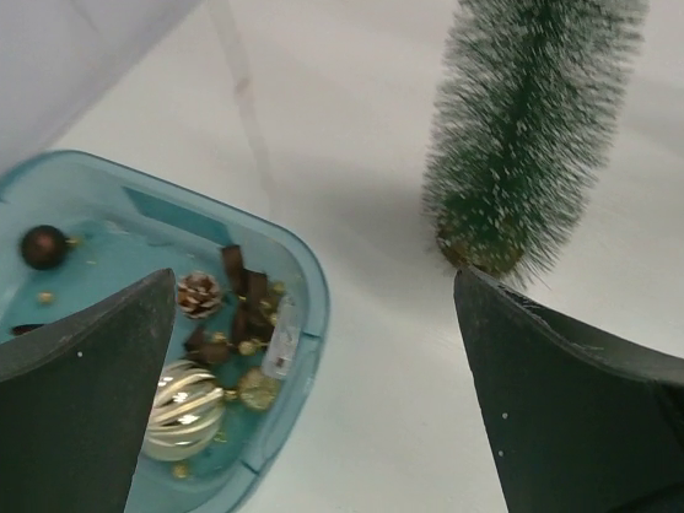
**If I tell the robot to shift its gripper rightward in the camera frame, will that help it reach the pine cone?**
No

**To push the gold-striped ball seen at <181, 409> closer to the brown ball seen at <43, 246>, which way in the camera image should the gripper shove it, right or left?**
Left

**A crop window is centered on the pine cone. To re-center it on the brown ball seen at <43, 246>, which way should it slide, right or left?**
Left

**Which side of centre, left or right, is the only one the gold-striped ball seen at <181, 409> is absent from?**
Right

